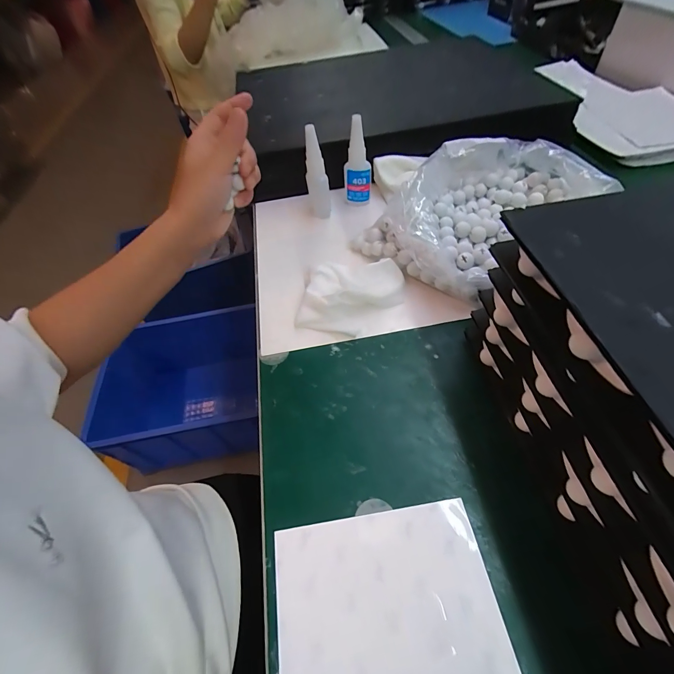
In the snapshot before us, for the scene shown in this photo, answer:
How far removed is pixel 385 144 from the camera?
443 millimetres

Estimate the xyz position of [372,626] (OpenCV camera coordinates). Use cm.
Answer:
(2.2, 17.8, 20.5)

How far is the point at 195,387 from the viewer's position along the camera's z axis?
1.252 m

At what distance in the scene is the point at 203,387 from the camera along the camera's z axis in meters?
1.260

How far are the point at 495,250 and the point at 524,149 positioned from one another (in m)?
0.261

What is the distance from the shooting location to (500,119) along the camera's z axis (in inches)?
18.28

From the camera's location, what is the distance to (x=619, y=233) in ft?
0.641

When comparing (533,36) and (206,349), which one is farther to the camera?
(206,349)

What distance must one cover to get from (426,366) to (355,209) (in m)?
0.261

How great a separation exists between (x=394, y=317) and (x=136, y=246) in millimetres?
259

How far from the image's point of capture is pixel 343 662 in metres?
0.196

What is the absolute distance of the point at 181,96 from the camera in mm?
1027

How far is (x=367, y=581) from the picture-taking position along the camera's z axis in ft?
0.712

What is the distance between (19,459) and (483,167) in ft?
1.755

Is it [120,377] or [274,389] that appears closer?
[274,389]

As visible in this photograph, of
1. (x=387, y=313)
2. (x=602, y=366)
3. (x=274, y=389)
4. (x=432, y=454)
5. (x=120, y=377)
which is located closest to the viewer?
(x=602, y=366)

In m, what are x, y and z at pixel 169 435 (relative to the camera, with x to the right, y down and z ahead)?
(-0.453, 0.266, 0.901)

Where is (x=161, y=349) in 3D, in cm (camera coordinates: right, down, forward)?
(-60.8, 4.2, 115.1)

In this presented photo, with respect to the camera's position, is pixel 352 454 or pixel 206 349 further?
pixel 206 349

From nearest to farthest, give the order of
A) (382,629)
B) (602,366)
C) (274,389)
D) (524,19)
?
(602,366) < (382,629) < (274,389) < (524,19)

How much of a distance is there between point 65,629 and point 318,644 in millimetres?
145

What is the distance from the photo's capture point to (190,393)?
4.123 ft

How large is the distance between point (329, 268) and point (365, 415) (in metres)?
0.158
